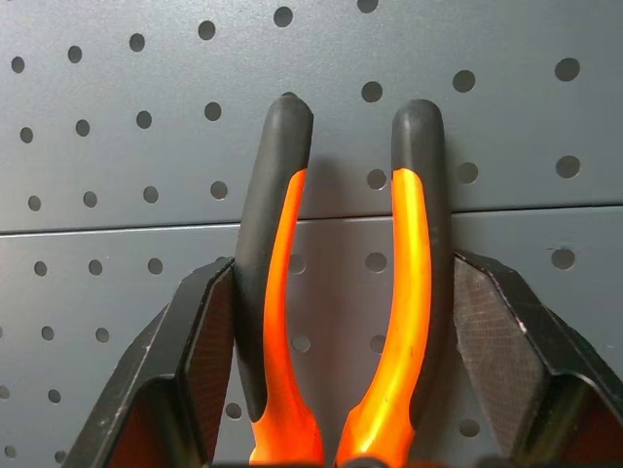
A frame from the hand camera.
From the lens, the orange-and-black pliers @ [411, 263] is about 9 cm away.
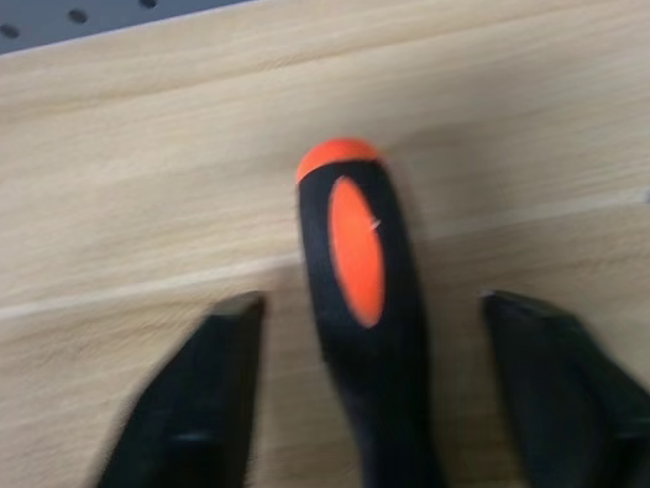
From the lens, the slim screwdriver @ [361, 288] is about 10 cm away.
